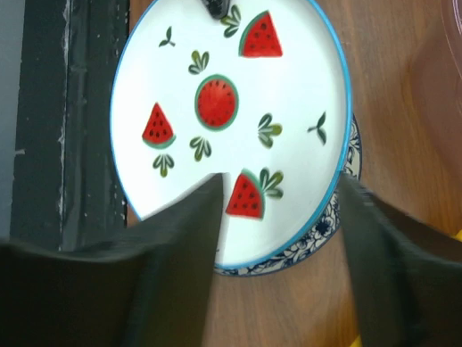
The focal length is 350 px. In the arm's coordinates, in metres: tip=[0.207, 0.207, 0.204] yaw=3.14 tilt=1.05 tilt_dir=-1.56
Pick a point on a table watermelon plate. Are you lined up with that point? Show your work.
Table watermelon plate: pixel (242, 96)
Where the gripper would land if lowered vertically: (283, 186)
Offset right in the picture ≈ -0.029 m
Offset up in the picture ≈ 0.061 m
Picture right, in the arm's axes = (cos(yaw), sin(yaw)) = (cos(3.14), sin(3.14)) = (-1.000, 0.002)
Picture up, in the arm's axes = (-sin(yaw), cos(yaw)) = (-0.002, -1.000)
Move = offset right × picture right + offset up × picture up = -0.029 × (-1.000, 0.002) + 0.061 × (-0.002, -1.000) = (0.029, -0.061) m
New position = tip + move = (0.207, 0.207) + (0.029, -0.061) = (0.236, 0.146) m
Length of the move = √(0.029² + (-0.061)²) = 0.068 m
Lined up (within 0.02 m)? 0.068 ≥ 0.02, so no
